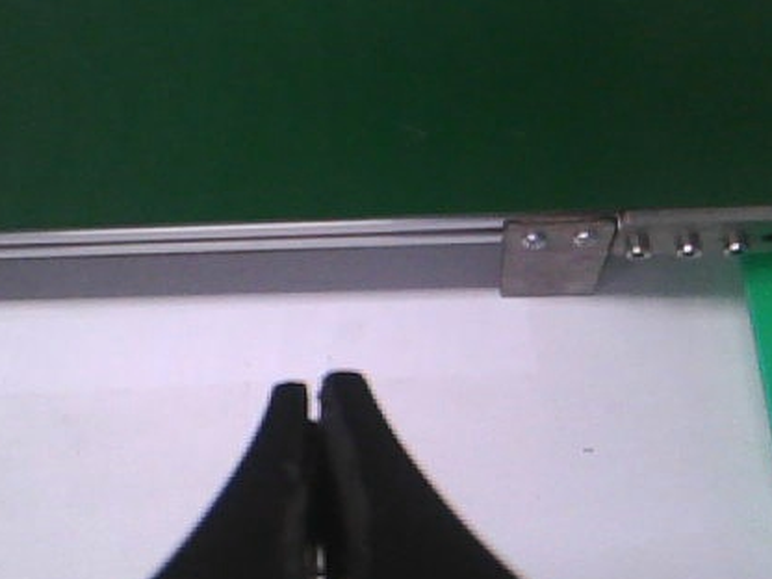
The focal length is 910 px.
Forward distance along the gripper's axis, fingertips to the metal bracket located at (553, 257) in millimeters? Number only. 181
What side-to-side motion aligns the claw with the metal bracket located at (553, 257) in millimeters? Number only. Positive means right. 76
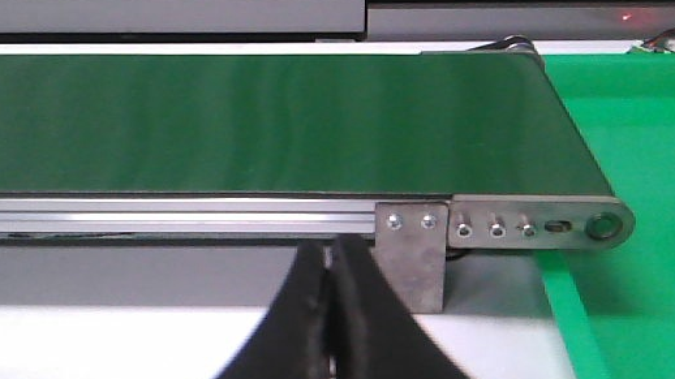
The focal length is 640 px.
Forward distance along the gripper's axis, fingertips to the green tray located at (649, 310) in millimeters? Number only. 166
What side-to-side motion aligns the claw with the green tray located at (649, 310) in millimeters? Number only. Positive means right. 154
